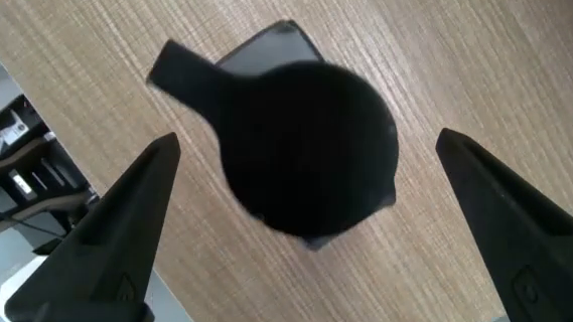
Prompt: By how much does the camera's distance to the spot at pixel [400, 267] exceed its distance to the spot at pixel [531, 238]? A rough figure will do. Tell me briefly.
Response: Around 116 millimetres, I think.

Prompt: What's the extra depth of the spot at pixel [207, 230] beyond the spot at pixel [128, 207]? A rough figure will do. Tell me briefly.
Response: Roughly 103 millimetres.

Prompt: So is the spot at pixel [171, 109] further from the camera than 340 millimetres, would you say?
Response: no

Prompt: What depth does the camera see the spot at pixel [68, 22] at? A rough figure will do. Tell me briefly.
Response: 177 millimetres, roughly.

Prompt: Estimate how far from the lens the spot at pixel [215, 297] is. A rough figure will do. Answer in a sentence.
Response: I'd estimate 192 millimetres.

